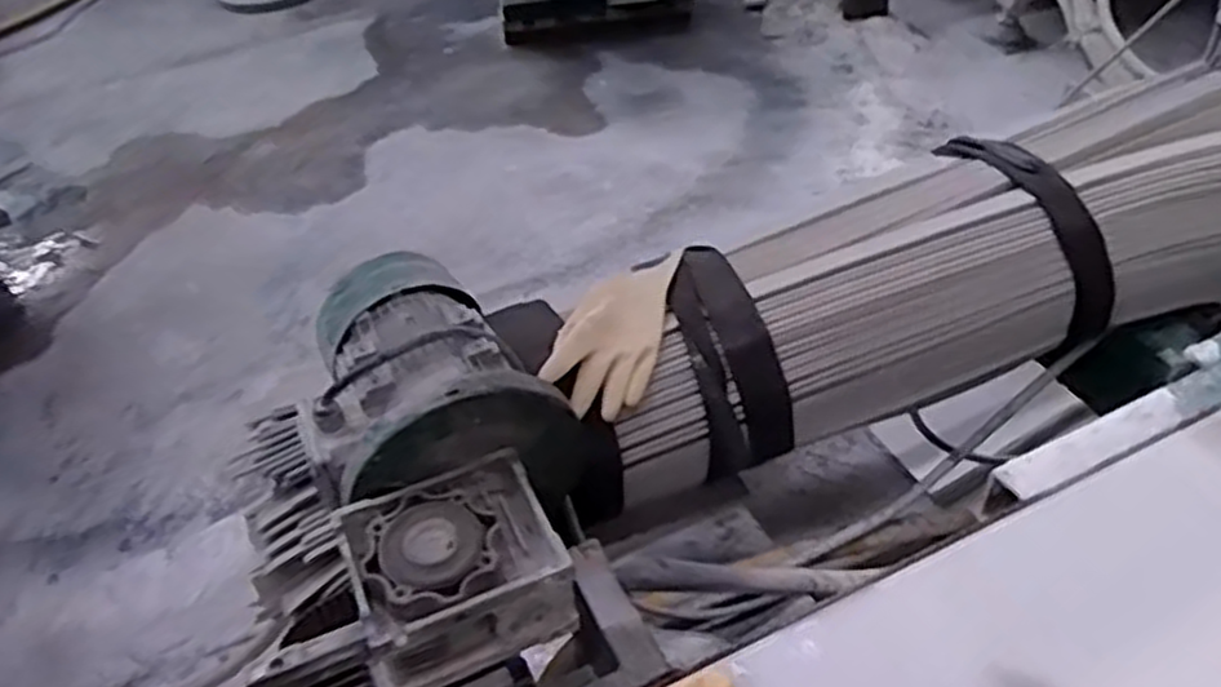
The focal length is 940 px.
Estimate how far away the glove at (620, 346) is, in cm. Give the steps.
Edge pixels: (684, 249), (601, 418)
Real span ≈ 19.7 cm
Apparent span = √((684 − 601)² + (418 − 249)²) = 188 px
Distance from the camera = focal length × real span ÷ apparent span = 940 × 19.7 ÷ 188 = 98.5 cm
